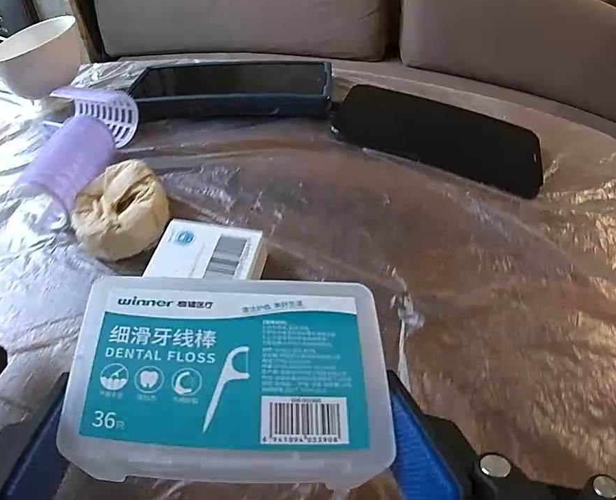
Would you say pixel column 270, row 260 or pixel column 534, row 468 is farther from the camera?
pixel column 270, row 260
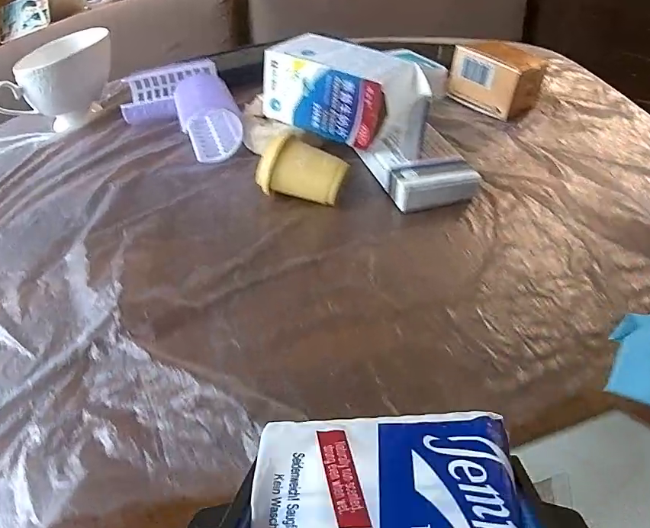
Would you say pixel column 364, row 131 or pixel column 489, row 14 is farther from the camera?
pixel column 489, row 14
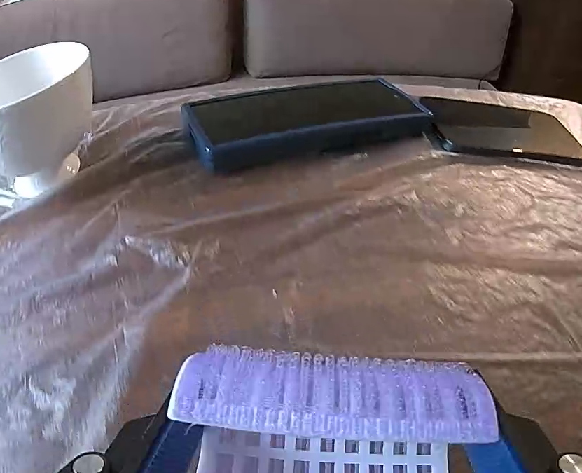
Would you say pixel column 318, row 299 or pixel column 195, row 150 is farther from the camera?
pixel column 195, row 150
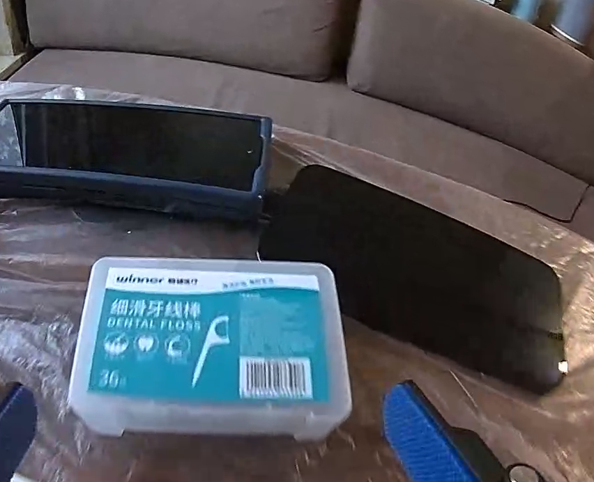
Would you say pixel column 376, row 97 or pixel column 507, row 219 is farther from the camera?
pixel column 376, row 97
